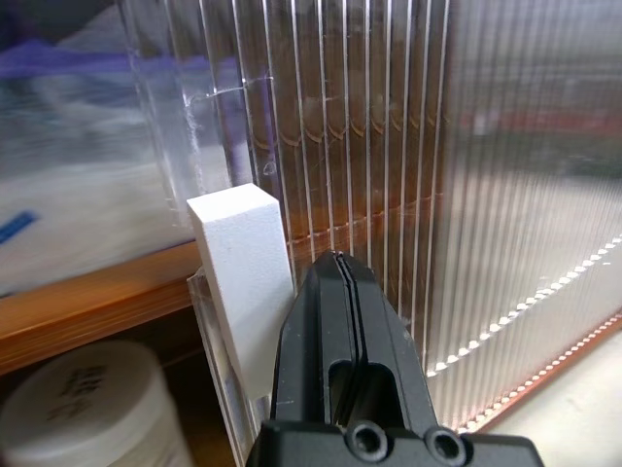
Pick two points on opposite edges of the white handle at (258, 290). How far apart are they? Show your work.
Physical size ≈ 1.9 cm
Edge pixels: (213, 301), (293, 283)
Size in the image = sqrt((293 - 213)^2 + (301 - 283)^2) = 82 px
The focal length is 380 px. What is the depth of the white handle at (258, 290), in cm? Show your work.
Depth = focal length * physical size / size in the image = 380 * 1.9 / 82 = 8.8 cm
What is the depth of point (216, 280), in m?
0.082
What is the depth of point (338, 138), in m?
0.142
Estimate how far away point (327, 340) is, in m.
0.071
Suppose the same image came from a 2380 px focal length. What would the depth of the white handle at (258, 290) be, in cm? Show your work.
Depth = focal length * physical size / size in the image = 2380 * 1.9 / 82 = 55.1 cm
